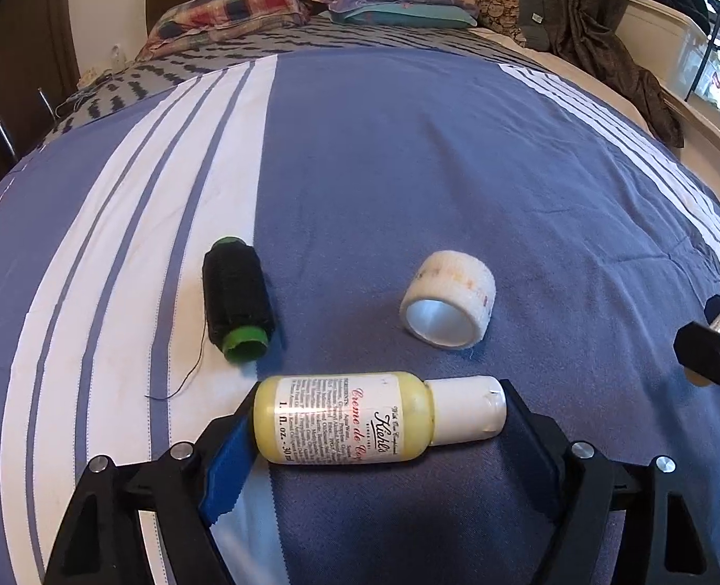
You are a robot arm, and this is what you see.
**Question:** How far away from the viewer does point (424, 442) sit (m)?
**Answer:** Approx. 0.090 m

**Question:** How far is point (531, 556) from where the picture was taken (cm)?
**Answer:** Approx. 7.2 cm

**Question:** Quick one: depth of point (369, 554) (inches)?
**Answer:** Approx. 3.2 in

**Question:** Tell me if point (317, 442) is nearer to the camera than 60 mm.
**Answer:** No

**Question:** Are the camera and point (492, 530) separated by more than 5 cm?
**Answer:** Yes

